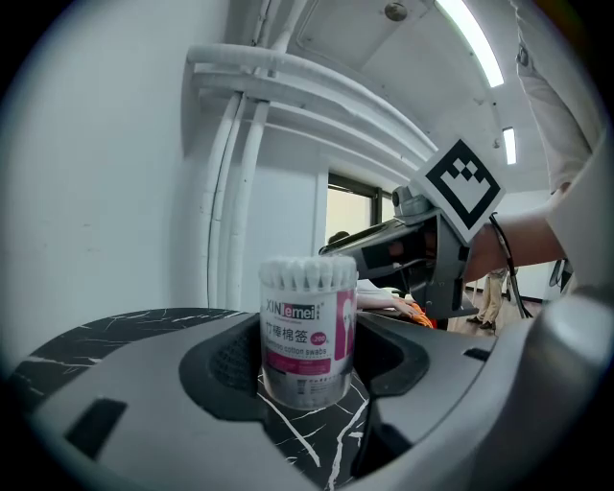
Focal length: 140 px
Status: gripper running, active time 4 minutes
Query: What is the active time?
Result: The active time is 4 minutes.
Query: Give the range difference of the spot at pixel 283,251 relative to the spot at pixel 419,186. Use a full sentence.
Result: Along the optical axis, the spot at pixel 283,251 is offset behind the spot at pixel 419,186 by 1012 mm.
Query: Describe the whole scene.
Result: A clear tub of cotton swabs with a pink and white label stands on a black, white-veined surface between the jaws of a gripper. Behind it are a white wall with white pipes and a person's arm beside another device bearing a black and white square marker. Bright strip lights are on the ceiling, and a window is in the background.
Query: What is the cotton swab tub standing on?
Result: A black surface with white veins
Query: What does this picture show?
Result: A wide-angle view from a gripper shows a tub of cotton swabs on a dark marbled surface in a white room.
